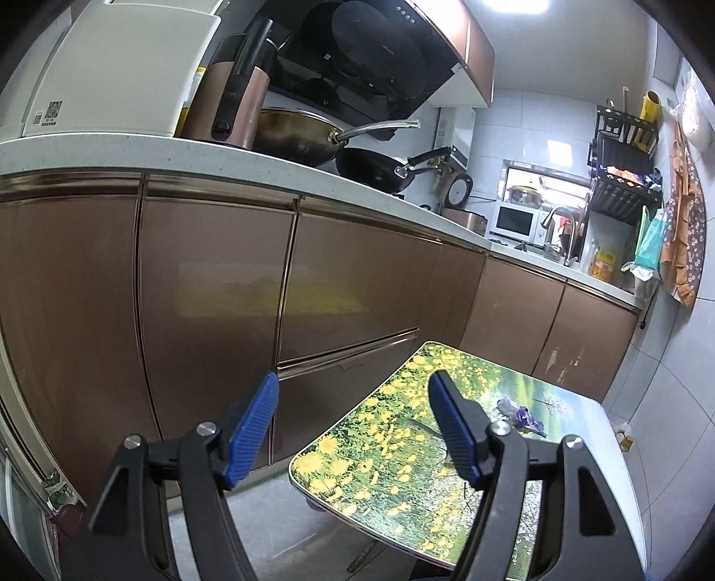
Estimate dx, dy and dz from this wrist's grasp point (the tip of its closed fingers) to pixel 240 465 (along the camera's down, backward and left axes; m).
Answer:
(0.015, 0.063, 0.034)

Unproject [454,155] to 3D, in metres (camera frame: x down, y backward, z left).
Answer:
(-0.958, -1.544, -0.663)

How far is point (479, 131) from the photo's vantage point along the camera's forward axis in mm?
1695

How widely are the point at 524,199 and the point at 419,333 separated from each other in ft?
4.663

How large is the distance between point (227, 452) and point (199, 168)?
0.362 meters

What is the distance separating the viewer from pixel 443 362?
64.2cm

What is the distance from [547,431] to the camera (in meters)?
0.397

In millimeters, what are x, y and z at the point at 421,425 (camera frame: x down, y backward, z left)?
(201, -400, -109)

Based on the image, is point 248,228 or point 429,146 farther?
point 429,146

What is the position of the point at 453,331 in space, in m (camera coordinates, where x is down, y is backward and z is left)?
(0.149, -1.270, -0.485)

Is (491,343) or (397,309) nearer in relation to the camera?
(397,309)

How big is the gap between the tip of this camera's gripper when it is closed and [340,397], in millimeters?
638

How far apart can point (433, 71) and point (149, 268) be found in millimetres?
1319

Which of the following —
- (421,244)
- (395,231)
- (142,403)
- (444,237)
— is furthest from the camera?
(444,237)

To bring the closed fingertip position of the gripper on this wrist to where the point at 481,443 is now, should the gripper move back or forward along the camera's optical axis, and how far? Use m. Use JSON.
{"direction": "back", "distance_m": 0.062}

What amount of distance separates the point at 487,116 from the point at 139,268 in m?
2.377

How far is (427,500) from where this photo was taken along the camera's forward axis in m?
0.255

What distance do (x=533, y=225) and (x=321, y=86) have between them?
60.50 inches

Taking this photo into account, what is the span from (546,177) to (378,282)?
72.15 inches

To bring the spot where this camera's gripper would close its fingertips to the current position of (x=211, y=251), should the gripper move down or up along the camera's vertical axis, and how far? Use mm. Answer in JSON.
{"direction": "up", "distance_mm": 108}

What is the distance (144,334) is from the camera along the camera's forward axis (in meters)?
0.317

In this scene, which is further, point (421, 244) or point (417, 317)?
point (417, 317)

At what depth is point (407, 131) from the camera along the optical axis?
4.534 feet

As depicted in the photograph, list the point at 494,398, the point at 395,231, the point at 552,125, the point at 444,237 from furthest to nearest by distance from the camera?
1. the point at 552,125
2. the point at 444,237
3. the point at 395,231
4. the point at 494,398

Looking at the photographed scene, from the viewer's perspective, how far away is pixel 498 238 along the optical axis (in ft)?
5.597

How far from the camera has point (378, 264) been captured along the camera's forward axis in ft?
2.167

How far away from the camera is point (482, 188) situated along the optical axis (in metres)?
1.766
